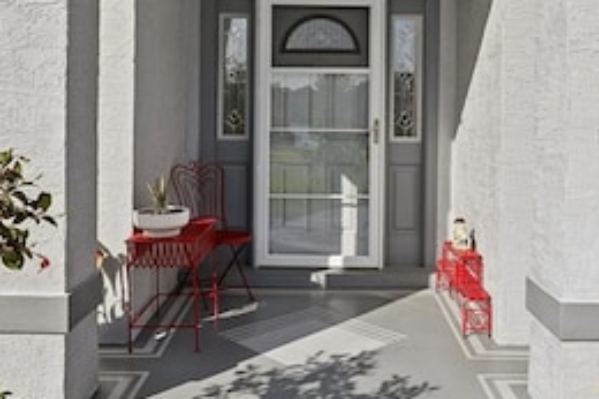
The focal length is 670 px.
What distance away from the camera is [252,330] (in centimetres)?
447

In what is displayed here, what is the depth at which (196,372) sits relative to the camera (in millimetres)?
3804

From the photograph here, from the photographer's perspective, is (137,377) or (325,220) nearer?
(137,377)

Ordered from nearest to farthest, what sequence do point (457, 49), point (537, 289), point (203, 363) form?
1. point (537, 289)
2. point (203, 363)
3. point (457, 49)

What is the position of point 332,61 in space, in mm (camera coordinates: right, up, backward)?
(291, 1189, -5603)

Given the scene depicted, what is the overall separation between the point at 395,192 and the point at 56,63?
335cm

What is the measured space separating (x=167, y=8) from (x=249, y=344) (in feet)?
8.08

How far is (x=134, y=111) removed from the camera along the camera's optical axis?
4.23 m

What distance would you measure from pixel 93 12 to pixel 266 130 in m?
2.54

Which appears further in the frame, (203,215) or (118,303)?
(203,215)

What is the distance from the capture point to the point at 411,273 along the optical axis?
5590 mm

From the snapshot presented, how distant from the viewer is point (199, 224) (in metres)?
4.76

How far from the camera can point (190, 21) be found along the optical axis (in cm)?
547

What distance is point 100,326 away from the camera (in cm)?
422

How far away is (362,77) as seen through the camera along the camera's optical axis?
18.4 ft

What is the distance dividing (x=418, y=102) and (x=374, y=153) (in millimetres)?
571

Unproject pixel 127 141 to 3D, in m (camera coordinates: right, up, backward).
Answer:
(-1.08, 0.38, -4.25)

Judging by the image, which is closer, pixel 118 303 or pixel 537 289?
pixel 537 289

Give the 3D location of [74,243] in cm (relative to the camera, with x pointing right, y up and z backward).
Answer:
(-104, -19, -320)

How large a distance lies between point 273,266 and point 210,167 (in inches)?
39.0

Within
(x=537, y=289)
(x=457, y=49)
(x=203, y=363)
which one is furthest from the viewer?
(x=457, y=49)

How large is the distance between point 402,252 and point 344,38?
189 cm

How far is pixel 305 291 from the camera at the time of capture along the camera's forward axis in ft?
17.7
